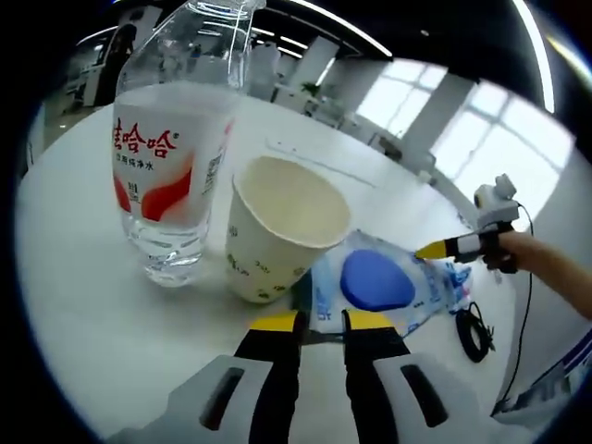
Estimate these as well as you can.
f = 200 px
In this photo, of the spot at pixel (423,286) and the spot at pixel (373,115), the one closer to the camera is the spot at pixel (423,286).
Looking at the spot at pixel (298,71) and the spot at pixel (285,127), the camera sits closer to the spot at pixel (285,127).
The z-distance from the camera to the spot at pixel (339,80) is 4233 mm.
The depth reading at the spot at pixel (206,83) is 40 mm.
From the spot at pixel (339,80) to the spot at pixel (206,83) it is 5804 mm.
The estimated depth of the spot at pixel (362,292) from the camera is 167 mm.
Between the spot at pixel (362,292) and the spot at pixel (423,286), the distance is 118 mm.
